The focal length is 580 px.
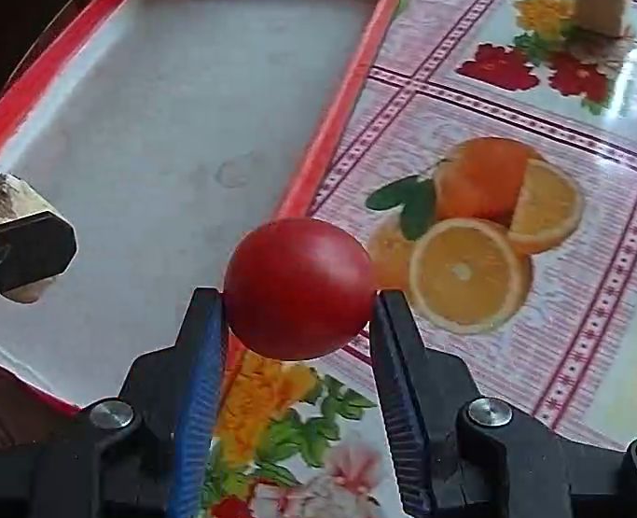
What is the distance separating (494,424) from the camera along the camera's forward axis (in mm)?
81

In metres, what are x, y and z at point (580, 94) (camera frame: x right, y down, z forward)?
(0.122, -0.071, 0.237)

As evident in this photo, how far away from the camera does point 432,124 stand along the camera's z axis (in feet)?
0.818

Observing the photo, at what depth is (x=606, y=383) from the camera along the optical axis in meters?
0.169

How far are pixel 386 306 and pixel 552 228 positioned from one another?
0.119 meters

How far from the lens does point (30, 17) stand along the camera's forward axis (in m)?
1.086

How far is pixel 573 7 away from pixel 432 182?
0.145 m

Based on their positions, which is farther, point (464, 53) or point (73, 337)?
point (464, 53)

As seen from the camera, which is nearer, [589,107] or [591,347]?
[591,347]

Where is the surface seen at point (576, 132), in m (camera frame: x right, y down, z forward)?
(0.112, -0.051, 0.226)

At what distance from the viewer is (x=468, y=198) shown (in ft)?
0.732

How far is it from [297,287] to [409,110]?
16.8 centimetres

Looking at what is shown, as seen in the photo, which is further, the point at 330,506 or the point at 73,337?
the point at 73,337

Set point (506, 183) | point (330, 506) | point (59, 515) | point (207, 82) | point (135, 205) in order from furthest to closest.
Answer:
point (207, 82) → point (135, 205) → point (506, 183) → point (330, 506) → point (59, 515)

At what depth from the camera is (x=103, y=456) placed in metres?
0.075

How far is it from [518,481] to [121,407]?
0.190ft

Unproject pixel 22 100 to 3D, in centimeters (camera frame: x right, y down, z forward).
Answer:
(-18.1, -9.1, 30.8)

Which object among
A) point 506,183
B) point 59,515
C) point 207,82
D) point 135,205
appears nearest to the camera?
point 59,515

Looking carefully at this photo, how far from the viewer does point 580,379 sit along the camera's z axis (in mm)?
172

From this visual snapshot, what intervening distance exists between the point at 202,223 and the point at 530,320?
14.0 cm

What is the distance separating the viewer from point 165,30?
0.345 meters

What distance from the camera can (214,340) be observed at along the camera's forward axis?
0.107m

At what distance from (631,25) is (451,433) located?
26.6cm
